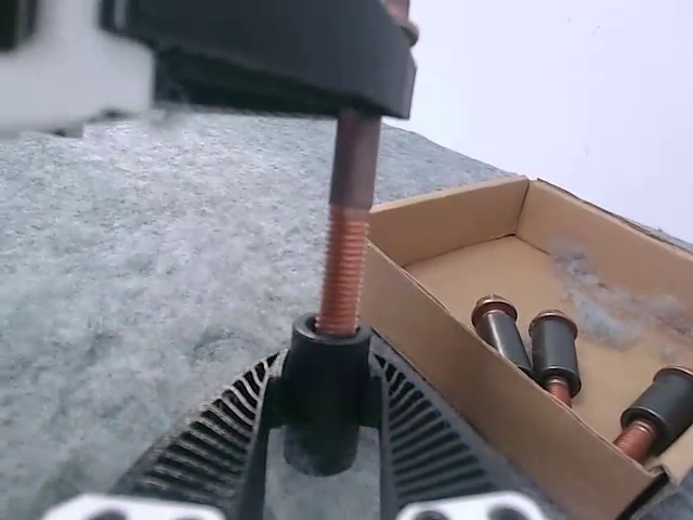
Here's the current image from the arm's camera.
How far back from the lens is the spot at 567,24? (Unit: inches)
Maybe 13.7 inches.
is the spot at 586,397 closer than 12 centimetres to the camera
no
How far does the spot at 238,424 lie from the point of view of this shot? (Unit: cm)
About 9.4 centimetres from the camera.
